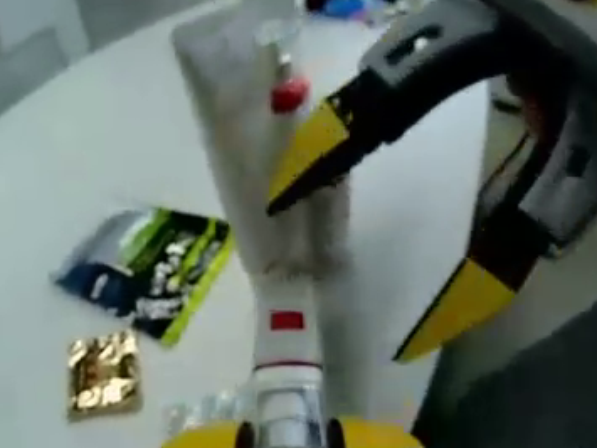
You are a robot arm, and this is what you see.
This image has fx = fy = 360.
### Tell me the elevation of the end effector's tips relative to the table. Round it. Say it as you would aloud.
Eight centimetres

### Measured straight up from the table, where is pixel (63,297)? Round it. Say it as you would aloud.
Zero centimetres

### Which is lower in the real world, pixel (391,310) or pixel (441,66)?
Pixel (391,310)

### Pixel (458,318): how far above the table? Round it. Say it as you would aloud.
Eleven centimetres

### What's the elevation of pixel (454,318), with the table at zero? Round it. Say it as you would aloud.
Eleven centimetres

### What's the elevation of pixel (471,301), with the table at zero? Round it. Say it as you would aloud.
Twelve centimetres

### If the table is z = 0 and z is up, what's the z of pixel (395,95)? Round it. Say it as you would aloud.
Sixteen centimetres

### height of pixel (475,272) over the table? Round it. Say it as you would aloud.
Twelve centimetres

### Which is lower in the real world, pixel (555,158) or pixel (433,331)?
Pixel (433,331)

